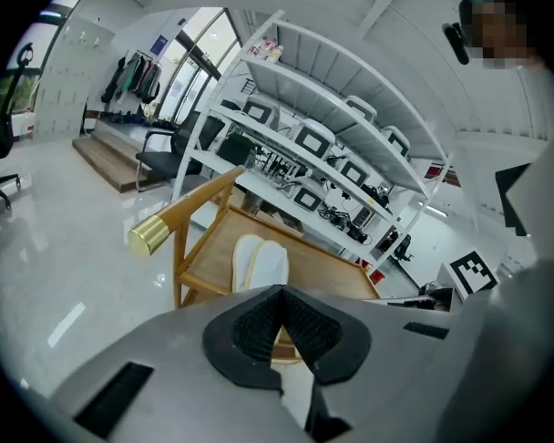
**How far into the scene is the point at (235, 258), counting from the camera? [millimetres]**
289 millimeters

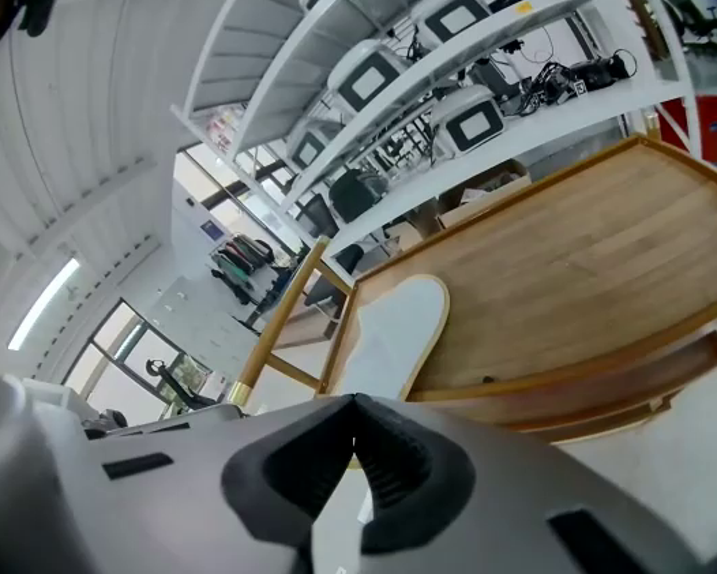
**How far into the scene is the slippers @ (401, 322), counting from the camera? [millimetres]**
246 millimeters

